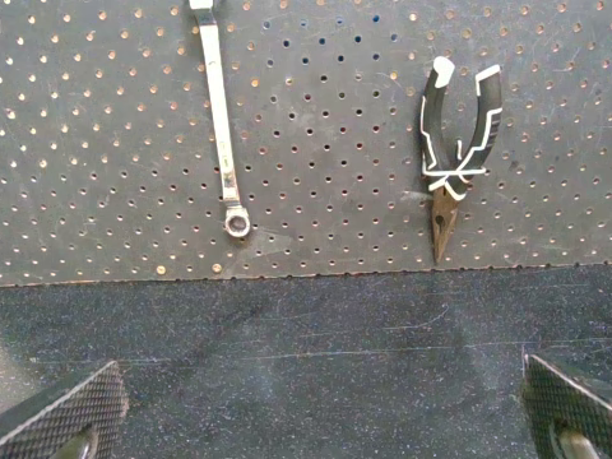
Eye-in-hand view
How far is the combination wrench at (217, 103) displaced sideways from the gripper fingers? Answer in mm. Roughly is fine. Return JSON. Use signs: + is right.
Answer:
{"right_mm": -86}
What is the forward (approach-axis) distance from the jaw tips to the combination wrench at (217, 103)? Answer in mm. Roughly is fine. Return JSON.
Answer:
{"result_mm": 238}
